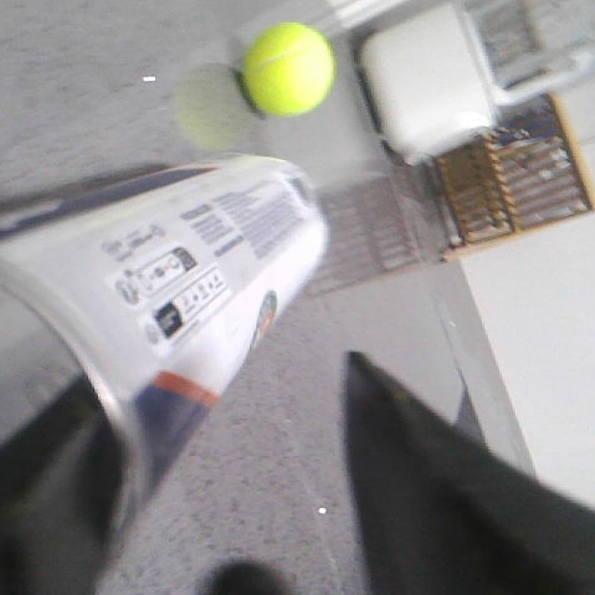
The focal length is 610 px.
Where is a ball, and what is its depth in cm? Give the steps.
Position in the image: (288, 63)
Opposite edges: (242, 69), (334, 69)
Size in pixels = 334 - 242 = 92 px
True size ≈ 6.7 cm
Distance = focal length × true size / size in pixels = 610 × 6.7 / 92 = 44.4 cm
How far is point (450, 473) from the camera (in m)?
0.080
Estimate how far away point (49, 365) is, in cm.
17.6
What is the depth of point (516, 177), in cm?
122.7
